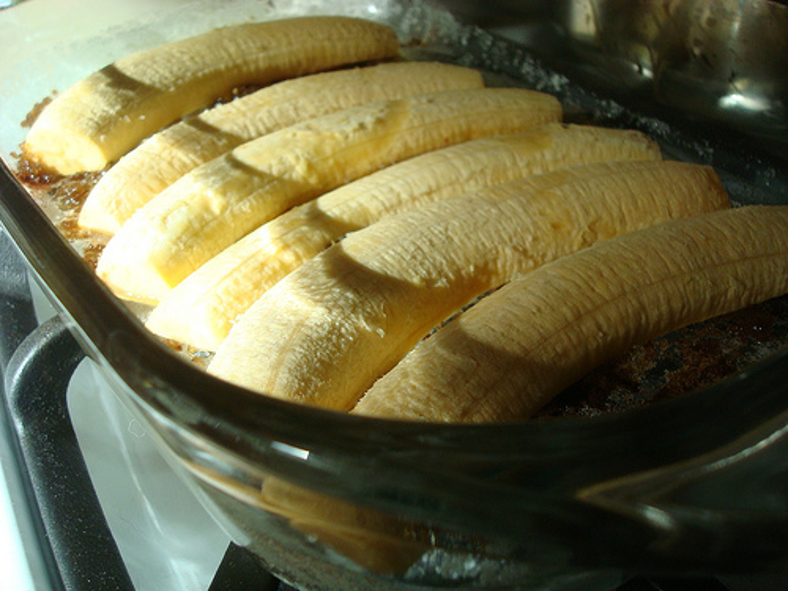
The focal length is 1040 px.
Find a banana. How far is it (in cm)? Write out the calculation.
Position in the image: (435, 275)
Endpoints: (208, 369), (700, 166)
Size in pixels = sqrt((700 - 208)^2 + (369 - 166)^2) = 532 px
True size ≈ 14.0 cm
Distance = focal length * true size / size in pixels = 1040 * 14.0 / 532 = 27.4 cm
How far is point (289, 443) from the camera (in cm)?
16.9
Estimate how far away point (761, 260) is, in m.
0.283
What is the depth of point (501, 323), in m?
0.258
